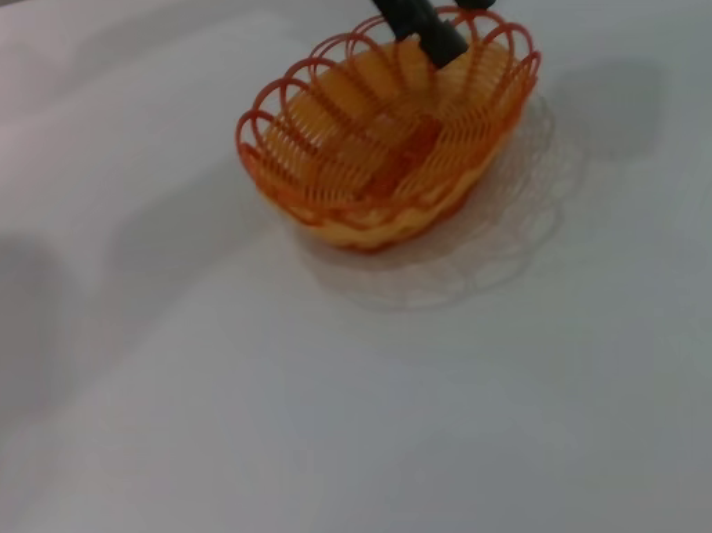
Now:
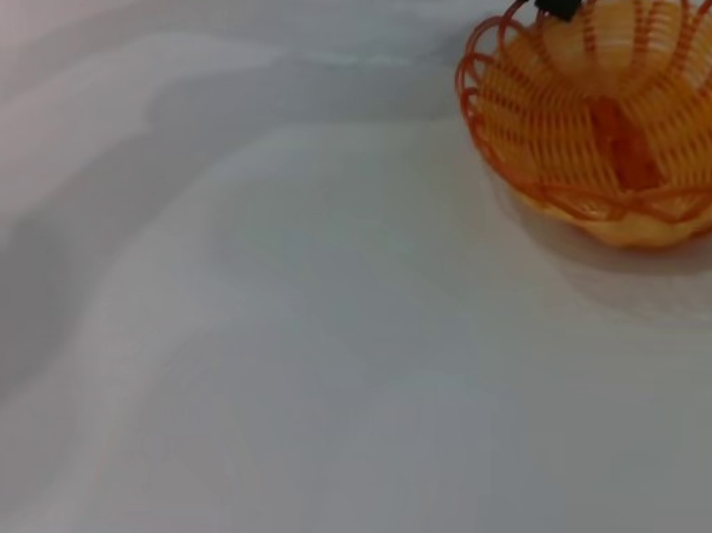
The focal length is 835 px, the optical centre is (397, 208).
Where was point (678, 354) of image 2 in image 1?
[657, 383]
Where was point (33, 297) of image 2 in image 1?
[22, 321]
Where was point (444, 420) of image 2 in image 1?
[428, 446]
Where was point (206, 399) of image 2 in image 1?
[193, 424]
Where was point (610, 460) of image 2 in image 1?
[590, 486]
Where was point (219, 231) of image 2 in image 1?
[208, 257]
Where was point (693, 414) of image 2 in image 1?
[671, 442]
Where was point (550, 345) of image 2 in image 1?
[533, 373]
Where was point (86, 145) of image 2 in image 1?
[77, 171]
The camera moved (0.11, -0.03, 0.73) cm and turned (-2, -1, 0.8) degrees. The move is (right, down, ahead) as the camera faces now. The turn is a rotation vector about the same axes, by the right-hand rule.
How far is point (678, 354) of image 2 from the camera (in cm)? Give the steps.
In image 1: (657, 383)
Lens distortion: small
With the camera's turn undone = (657, 383) rotated by (2, 1, -0.8) degrees = (674, 350)
Shift in x = 674 - 678 = -4 px, too small to triangulate
Depth by eye: about 28.4 cm
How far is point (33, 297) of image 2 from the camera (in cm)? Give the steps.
In image 1: (22, 321)
Lens distortion: small
With the camera's turn undone = (22, 321) rotated by (2, 1, -0.8) degrees = (42, 296)
Shift in x = 42 - 33 = 9 px, too small to triangulate
Depth by eye: about 35.6 cm
